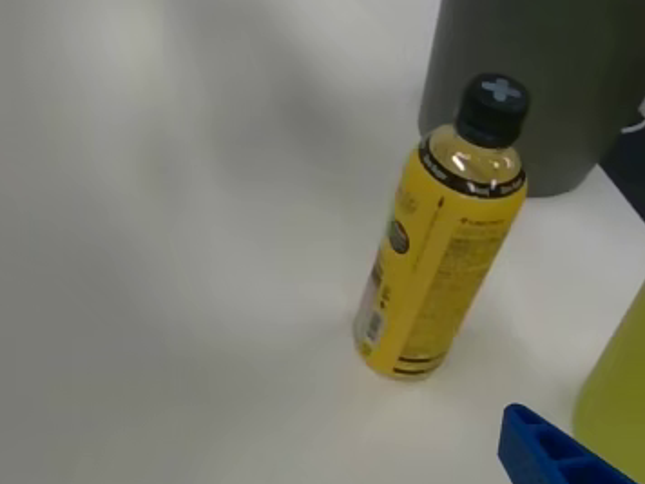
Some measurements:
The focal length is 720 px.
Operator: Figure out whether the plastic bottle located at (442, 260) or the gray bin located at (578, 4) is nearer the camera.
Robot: the plastic bottle
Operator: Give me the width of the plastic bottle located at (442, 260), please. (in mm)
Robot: roughly 57 millimeters
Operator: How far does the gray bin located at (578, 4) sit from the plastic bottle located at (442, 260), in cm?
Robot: roughly 20.7 centimeters
